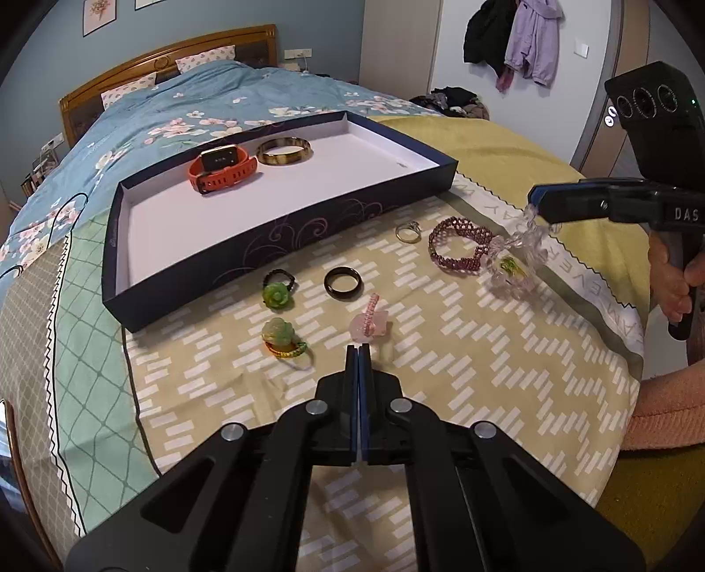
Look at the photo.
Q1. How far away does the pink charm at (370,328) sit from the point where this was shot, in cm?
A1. 14.3

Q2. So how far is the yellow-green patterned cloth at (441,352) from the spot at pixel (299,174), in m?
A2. 0.205

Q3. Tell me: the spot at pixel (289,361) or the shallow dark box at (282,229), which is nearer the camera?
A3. spot at pixel (289,361)

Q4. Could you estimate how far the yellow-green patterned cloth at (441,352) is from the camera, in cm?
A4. 13.8

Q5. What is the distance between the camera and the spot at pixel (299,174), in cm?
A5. 24.5

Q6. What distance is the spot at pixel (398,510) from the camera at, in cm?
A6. 8.5

